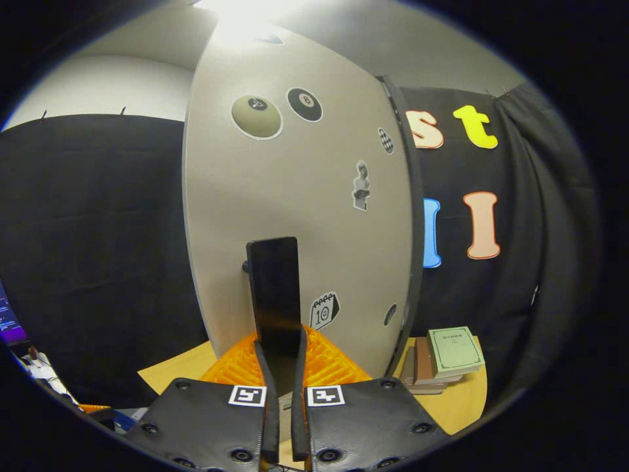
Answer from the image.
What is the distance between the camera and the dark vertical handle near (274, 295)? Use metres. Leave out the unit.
0.109
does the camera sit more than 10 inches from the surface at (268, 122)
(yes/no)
no
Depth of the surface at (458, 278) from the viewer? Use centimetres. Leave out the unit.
72.2
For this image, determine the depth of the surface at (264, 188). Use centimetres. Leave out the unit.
12.9
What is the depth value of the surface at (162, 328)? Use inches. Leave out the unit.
29.1
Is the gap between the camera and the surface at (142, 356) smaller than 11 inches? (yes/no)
no
